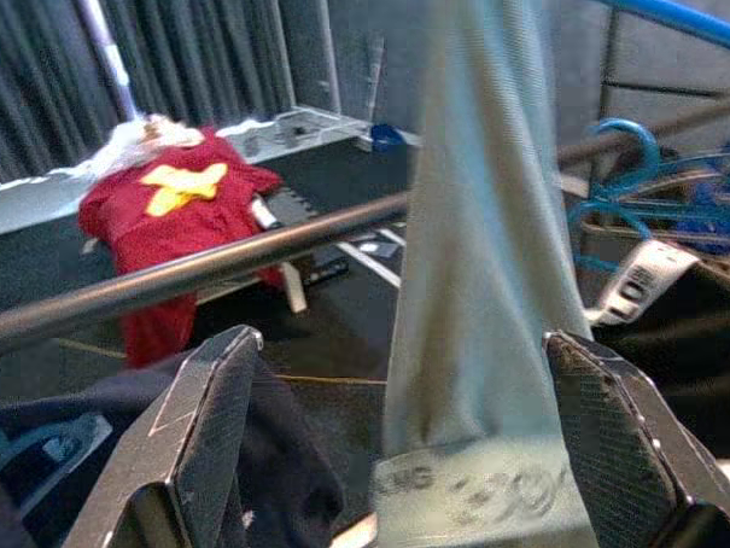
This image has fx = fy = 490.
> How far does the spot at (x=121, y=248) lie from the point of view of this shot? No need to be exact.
approximately 1.21 m
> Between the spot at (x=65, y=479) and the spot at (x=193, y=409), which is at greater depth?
the spot at (x=65, y=479)
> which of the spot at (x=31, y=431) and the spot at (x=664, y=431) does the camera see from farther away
the spot at (x=31, y=431)
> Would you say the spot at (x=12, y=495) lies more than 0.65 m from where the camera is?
no
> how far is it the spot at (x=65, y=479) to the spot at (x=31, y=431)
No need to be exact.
approximately 0.04 m
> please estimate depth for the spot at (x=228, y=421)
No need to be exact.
approximately 0.09 m
